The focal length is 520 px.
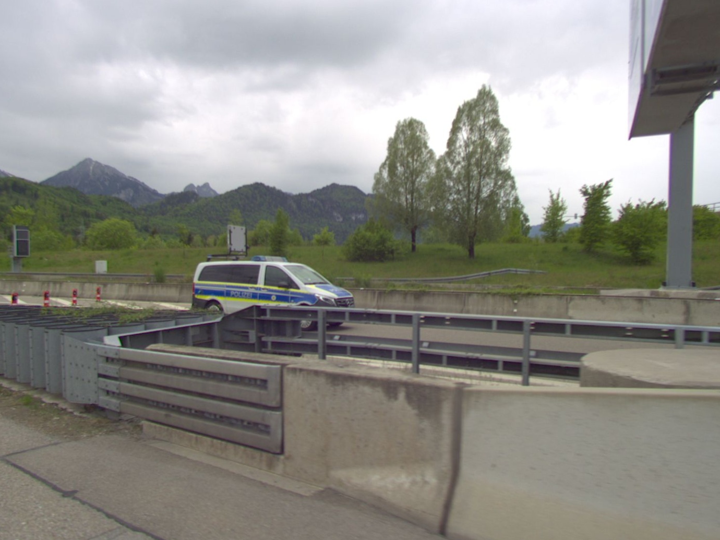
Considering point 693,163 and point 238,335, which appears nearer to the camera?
point 238,335

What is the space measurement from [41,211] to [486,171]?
6770cm

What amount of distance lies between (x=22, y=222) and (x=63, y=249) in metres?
10.2

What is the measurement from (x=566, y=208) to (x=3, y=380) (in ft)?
187

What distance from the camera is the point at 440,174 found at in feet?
150

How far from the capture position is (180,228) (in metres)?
58.9

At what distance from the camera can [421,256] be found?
50.7 m

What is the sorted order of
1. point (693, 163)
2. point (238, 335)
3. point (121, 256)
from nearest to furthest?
point (238, 335), point (693, 163), point (121, 256)

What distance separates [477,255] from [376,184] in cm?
1342

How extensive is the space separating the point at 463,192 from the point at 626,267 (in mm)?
14386

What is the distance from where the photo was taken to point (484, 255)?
4929 cm

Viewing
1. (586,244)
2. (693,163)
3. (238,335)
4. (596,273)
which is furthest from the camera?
(586,244)

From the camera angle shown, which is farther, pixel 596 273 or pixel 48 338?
pixel 596 273

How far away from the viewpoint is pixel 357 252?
4973 cm

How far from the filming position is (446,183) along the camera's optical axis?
45081mm

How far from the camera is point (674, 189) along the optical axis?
1734 centimetres

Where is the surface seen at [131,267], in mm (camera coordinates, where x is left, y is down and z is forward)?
(25758, -264, 57881)

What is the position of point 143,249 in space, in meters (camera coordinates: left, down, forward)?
(30.39, -2.85, 71.99)

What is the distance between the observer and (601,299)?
17621 mm

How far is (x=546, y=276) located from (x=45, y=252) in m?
68.7

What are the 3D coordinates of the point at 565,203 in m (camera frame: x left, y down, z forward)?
(-22.20, -6.96, 57.20)

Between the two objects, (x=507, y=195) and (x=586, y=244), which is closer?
(x=507, y=195)

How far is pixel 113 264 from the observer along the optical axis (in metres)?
61.2
